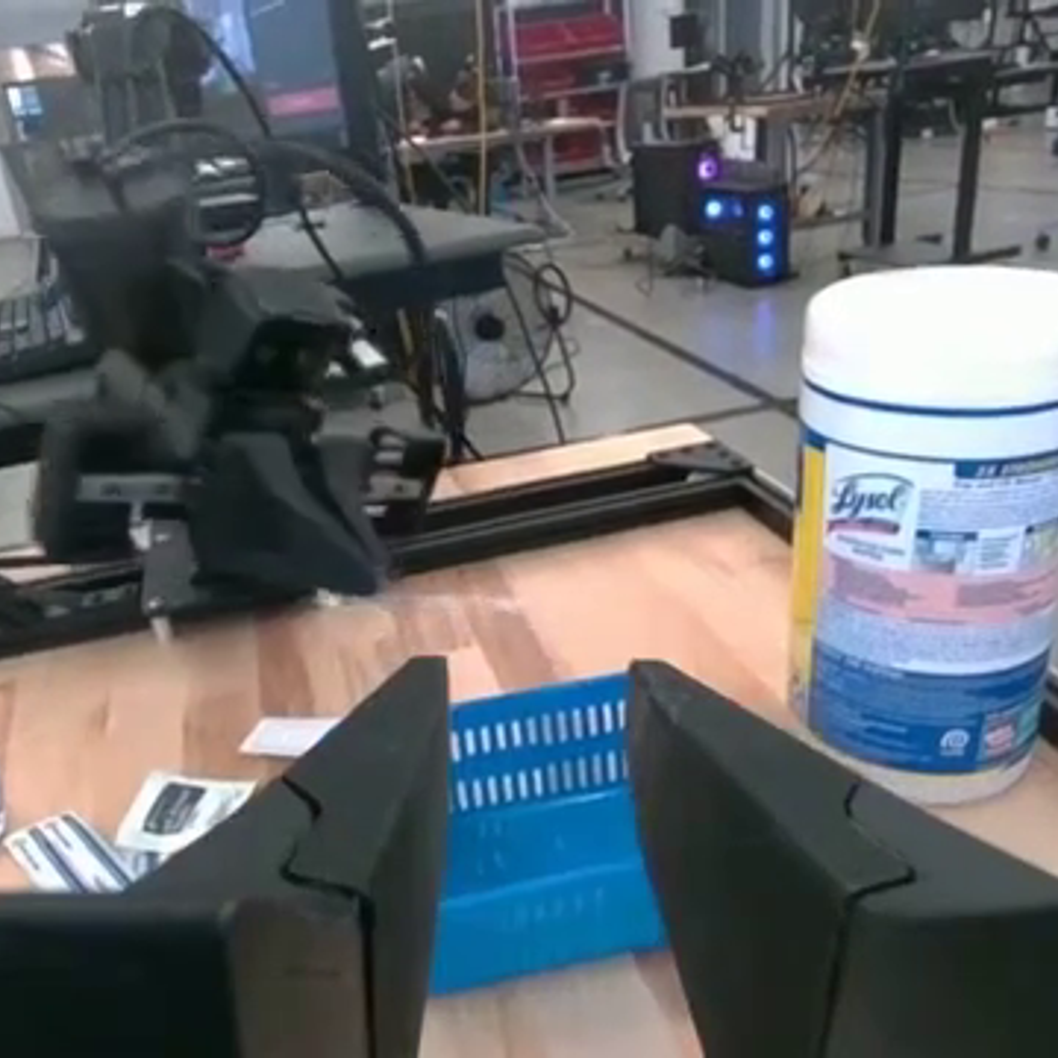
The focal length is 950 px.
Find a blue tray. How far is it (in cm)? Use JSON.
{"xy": [548, 900], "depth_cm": 34.1}
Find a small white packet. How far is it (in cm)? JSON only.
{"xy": [280, 733], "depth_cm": 52.0}
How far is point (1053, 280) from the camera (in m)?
0.37
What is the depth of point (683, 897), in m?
0.09
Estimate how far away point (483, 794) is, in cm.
43.6
